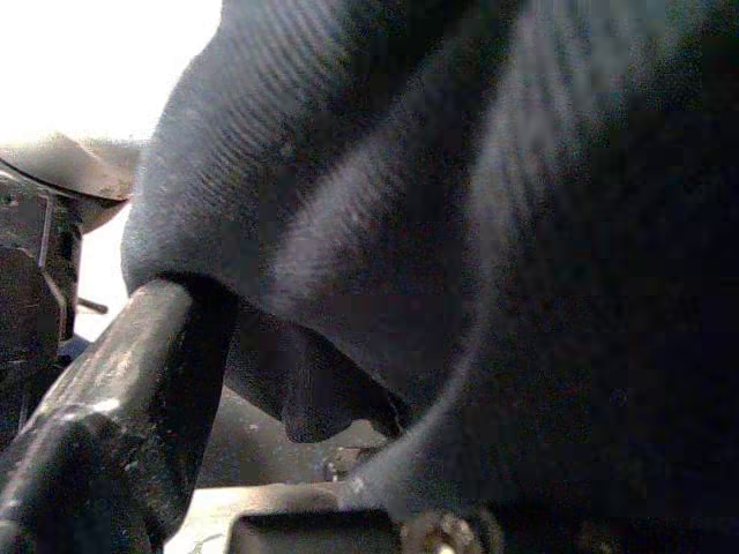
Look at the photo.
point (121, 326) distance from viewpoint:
0.064 m
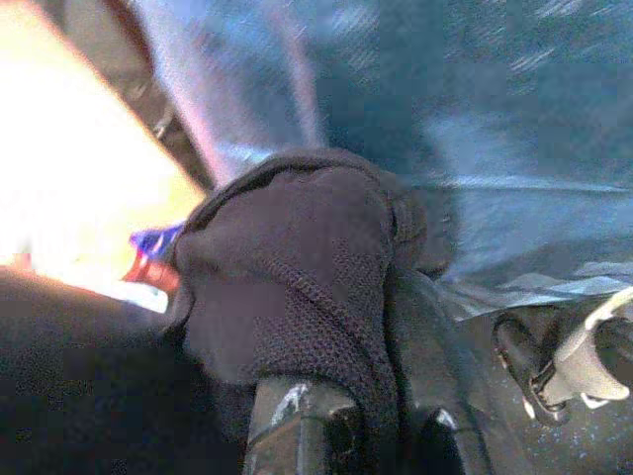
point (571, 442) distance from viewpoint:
0.660 m
